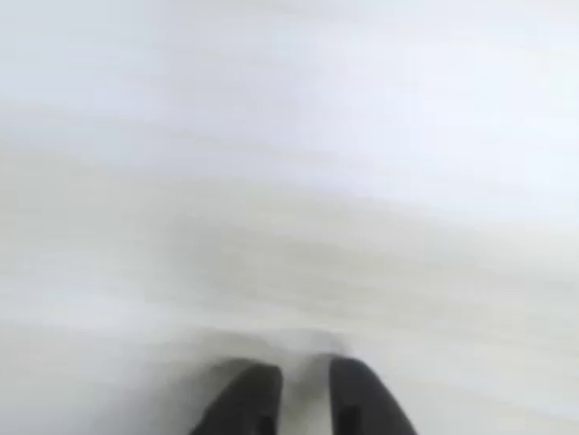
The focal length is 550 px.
Would you say pixel (105, 157) lies more than 70 millimeters from where the camera is? Reply YES or NO. YES
Calculate the distance from pixel (24, 15) to pixel (367, 0). 72 millimeters
Looking at this photo, what's the depth of pixel (337, 72)? 119 millimeters
From where this photo was taken, how far away is pixel (24, 15)? 110 millimeters
From where this photo was taken, how far away is pixel (544, 288)? 127 millimeters
In this image, is pixel (367, 0) over 60 millimeters away from the camera? Reply YES or NO. YES
Let me know whether pixel (559, 83) is farther from the camera than 300 millimeters. Reply YES or NO. NO
